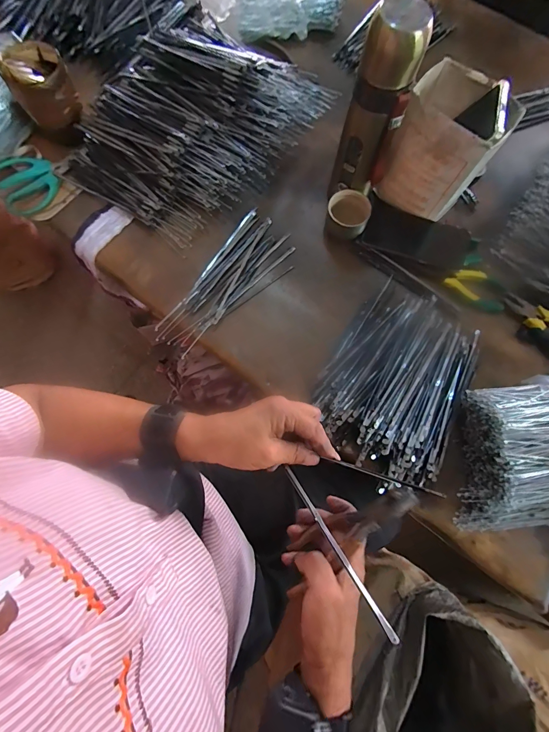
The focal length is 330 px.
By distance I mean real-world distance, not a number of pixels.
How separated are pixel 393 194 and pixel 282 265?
0.674 feet

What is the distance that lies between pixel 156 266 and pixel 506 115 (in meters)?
0.49

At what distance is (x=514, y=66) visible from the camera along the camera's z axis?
0.60 m

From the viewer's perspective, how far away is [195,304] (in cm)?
49.8

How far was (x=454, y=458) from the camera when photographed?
44.5 cm

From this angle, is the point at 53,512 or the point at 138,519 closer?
the point at 53,512

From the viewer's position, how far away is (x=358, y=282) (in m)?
0.51

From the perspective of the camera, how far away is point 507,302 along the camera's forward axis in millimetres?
498

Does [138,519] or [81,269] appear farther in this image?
[81,269]

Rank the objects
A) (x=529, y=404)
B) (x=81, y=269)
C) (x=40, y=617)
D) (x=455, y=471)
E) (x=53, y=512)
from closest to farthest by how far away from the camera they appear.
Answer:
1. (x=40, y=617)
2. (x=53, y=512)
3. (x=529, y=404)
4. (x=455, y=471)
5. (x=81, y=269)

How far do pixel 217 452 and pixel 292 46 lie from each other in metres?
0.77

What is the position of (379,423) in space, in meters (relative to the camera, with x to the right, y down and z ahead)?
(0.128, 0.069, 0.402)

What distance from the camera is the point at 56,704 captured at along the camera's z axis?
0.15 metres

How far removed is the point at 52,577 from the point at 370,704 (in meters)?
0.49

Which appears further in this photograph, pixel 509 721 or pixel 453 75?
pixel 509 721

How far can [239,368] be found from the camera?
48.3 cm

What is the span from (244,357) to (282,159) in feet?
1.14

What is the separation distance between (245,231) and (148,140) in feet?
0.61

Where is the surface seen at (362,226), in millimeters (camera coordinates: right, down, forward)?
(132, -209, 499)

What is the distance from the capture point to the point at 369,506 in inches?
12.56

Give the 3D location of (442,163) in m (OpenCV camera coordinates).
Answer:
(0.218, -0.263, 0.431)

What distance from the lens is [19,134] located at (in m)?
0.54

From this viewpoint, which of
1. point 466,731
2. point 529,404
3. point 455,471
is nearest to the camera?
point 529,404
